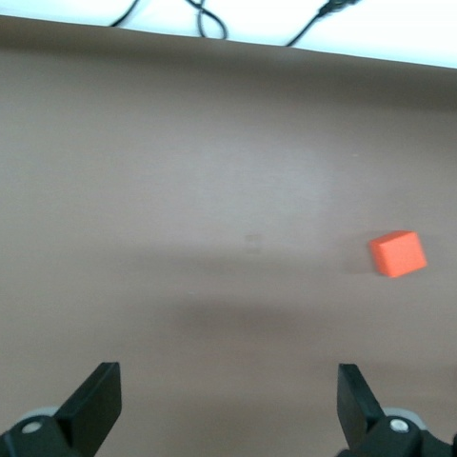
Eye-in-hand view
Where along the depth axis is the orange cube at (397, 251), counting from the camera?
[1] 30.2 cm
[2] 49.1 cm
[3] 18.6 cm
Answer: [2]
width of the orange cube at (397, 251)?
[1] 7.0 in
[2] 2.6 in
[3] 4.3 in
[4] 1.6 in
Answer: [2]
